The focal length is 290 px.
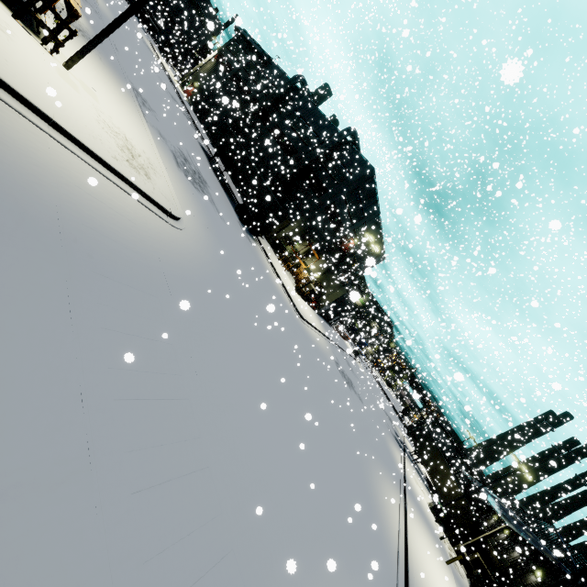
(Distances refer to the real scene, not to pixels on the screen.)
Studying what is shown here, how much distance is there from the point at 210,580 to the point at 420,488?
3488 centimetres

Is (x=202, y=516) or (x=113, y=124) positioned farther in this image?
(x=113, y=124)

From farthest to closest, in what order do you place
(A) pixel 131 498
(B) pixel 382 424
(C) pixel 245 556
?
(B) pixel 382 424
(C) pixel 245 556
(A) pixel 131 498

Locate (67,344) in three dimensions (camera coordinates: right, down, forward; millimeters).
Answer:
(-3542, 797, 4598)

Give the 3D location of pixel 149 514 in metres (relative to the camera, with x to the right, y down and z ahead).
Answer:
(-2.07, 3.16, 4.21)

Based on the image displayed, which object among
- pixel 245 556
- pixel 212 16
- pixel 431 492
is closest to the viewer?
pixel 245 556

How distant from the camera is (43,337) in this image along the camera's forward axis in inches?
170

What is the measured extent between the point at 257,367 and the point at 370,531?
8.05m

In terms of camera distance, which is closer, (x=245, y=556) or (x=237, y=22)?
(x=245, y=556)

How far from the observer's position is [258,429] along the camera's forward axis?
8.38m

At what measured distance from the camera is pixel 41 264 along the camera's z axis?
16.5 feet

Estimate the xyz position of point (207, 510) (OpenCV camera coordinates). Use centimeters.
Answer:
(-152, 383, 519)

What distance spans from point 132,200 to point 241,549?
32.3 ft

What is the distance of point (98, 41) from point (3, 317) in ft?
36.5

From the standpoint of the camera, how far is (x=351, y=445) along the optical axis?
16.9m

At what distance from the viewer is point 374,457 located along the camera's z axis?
68.0 ft

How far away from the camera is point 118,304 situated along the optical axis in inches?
243

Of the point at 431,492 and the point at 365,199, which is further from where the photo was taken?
the point at 431,492

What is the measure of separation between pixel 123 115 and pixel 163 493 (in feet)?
49.4

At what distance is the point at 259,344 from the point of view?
12.6 m

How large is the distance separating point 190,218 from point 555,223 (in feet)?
43.8

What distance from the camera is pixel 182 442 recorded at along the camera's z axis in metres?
5.55

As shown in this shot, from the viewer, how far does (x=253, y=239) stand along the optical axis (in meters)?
28.4
